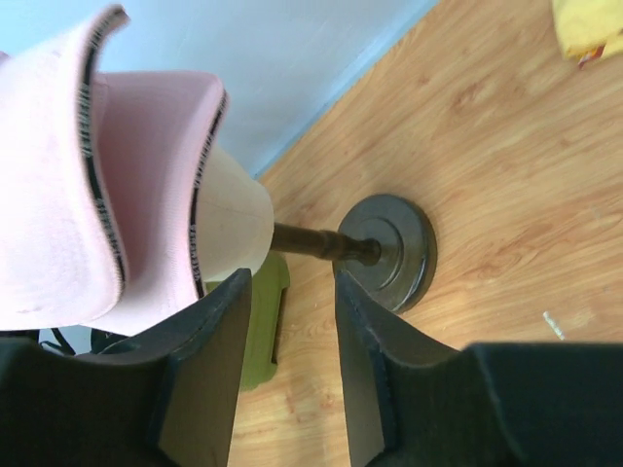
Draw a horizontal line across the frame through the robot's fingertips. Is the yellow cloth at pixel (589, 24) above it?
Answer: Yes.
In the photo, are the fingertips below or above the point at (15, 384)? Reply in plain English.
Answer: In the photo, the fingertips are above the point at (15, 384).
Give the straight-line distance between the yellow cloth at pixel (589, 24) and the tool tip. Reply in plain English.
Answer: The straight-line distance between the gripper tips and the yellow cloth is 37.8 cm.
